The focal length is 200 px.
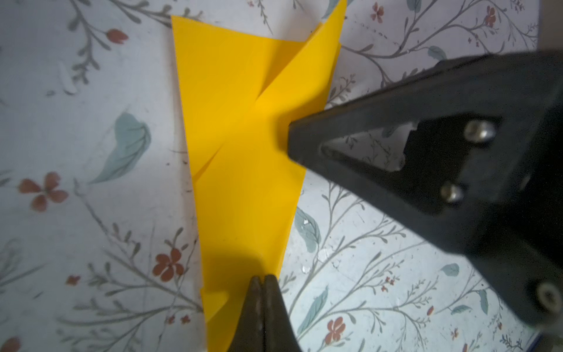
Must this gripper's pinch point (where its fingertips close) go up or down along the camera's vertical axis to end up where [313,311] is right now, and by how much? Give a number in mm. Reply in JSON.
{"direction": "down", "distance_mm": 22}

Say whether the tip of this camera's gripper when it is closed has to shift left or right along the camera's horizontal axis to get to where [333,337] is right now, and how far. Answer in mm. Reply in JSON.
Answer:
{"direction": "right", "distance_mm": 42}

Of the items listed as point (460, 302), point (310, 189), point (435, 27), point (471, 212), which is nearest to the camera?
point (471, 212)

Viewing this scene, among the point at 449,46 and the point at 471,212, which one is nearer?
the point at 471,212

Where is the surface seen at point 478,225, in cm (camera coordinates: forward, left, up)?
(6.9, -7.5, -1.7)

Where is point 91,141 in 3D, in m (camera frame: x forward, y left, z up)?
(0.072, 0.064, 0.011)

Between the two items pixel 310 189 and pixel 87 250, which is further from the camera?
pixel 310 189

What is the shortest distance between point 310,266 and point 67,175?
4.50 inches

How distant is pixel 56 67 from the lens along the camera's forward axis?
0.068 meters

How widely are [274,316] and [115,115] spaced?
0.090 m

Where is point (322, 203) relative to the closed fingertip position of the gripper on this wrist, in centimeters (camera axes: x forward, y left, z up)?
(1.6, -3.3, 3.6)

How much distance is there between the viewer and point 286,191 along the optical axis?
98mm

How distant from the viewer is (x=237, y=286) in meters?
0.092

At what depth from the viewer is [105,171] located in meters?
0.074

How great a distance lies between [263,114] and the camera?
91 millimetres

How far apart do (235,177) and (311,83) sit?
5.8cm

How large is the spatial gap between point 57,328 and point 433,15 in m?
0.253

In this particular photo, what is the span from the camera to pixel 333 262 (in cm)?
11.5

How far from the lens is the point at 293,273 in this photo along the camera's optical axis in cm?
10.6

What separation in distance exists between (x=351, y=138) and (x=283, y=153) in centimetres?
4.6

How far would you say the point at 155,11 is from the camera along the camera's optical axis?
7.7 cm

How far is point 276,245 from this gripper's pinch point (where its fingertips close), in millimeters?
20

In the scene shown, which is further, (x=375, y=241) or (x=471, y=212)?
(x=375, y=241)

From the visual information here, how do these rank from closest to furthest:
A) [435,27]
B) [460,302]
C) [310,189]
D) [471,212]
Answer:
[471,212] < [310,189] < [435,27] < [460,302]

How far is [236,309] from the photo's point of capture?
0.092 m

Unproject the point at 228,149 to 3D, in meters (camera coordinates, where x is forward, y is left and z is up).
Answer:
(0.087, 0.016, 0.010)
